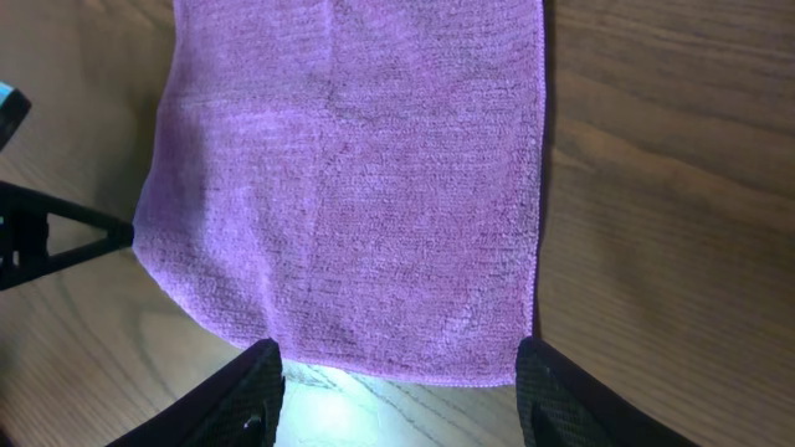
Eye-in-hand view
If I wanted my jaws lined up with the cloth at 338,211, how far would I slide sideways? 0.038m left
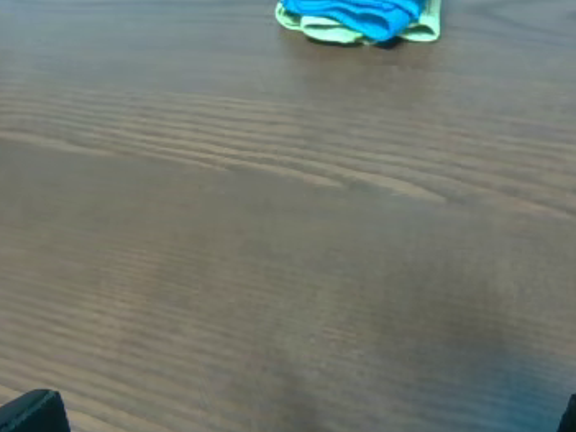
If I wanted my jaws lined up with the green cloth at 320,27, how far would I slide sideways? 0.010m right
